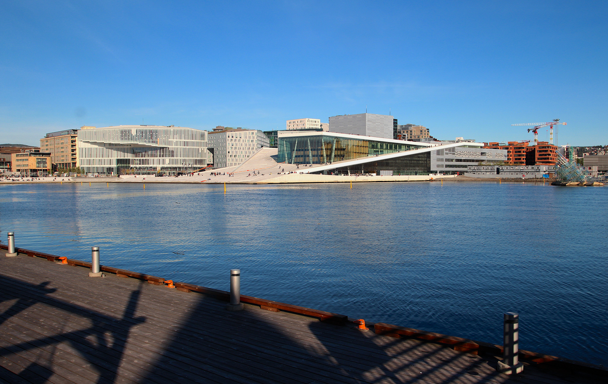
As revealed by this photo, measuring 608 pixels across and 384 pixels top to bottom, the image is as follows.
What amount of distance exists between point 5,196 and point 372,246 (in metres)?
72.0

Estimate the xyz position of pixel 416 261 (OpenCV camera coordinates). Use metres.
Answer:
(5.02, 3.10, 18.16)

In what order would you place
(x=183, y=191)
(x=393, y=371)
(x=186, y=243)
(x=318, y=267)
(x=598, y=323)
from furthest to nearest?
(x=183, y=191), (x=186, y=243), (x=318, y=267), (x=598, y=323), (x=393, y=371)

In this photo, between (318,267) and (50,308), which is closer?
(50,308)

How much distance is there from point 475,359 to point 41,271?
1176 centimetres

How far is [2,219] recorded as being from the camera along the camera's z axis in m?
35.1

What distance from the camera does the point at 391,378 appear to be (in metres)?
5.58

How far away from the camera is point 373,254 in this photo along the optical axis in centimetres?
1947

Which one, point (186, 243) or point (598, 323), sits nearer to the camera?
point (598, 323)

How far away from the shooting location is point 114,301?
29.8 ft

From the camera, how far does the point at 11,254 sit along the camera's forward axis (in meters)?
14.5

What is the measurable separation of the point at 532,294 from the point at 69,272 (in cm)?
1443

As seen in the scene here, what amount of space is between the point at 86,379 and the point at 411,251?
55.9ft

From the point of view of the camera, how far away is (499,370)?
18.7 feet

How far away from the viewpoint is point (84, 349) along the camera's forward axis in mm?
6453

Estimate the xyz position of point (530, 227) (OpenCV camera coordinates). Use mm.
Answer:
(16497, 2603, 29688)

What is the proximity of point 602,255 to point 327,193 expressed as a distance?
158ft

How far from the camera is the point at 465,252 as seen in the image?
2030cm

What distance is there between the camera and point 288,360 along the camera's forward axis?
612 centimetres

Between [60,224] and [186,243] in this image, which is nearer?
[186,243]

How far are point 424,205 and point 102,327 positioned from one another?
43.6 metres

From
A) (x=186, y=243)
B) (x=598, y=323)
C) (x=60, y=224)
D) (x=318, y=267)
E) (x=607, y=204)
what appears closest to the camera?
(x=598, y=323)

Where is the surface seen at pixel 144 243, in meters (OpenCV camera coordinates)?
(-8.84, 2.87, 22.62)
